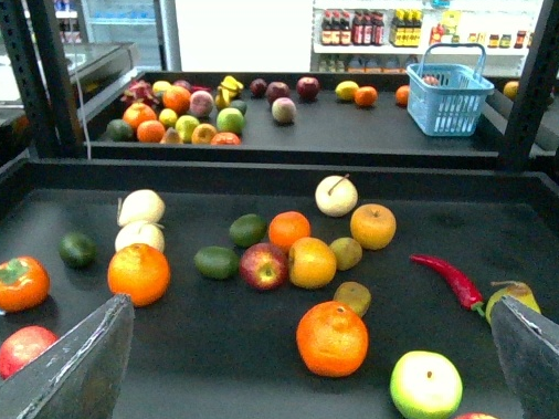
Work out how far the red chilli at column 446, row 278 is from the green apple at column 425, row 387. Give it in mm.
Close to 294 mm.
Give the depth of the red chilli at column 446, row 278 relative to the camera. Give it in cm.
I'd say 77.4 cm.
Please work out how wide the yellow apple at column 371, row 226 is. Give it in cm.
Around 8.5 cm across.
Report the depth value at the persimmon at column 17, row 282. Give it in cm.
Its depth is about 67.1 cm.
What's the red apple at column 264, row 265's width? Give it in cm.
7.7 cm
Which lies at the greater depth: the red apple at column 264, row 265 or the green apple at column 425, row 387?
The red apple sits farther back.
